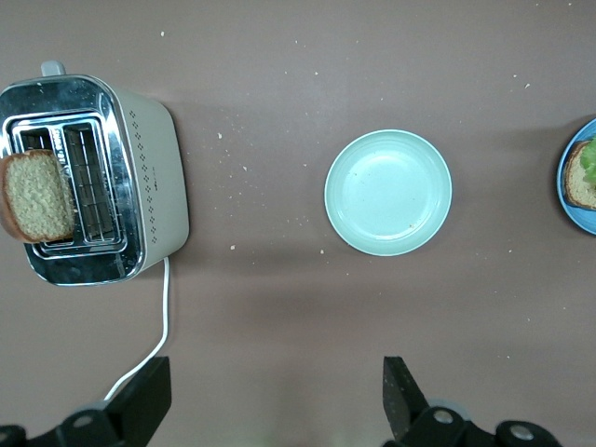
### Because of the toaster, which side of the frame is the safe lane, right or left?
right

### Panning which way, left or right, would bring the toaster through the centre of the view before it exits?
left

